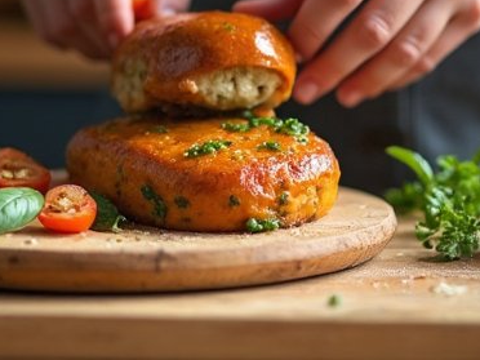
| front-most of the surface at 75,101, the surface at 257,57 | The surface at 257,57 |
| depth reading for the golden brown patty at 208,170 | 1.096 metres |
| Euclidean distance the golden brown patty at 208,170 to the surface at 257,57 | 0.091 metres |
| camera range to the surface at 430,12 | 1.223 metres |
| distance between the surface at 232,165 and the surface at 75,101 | 1.240 metres |
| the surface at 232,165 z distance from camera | 1.102 metres |
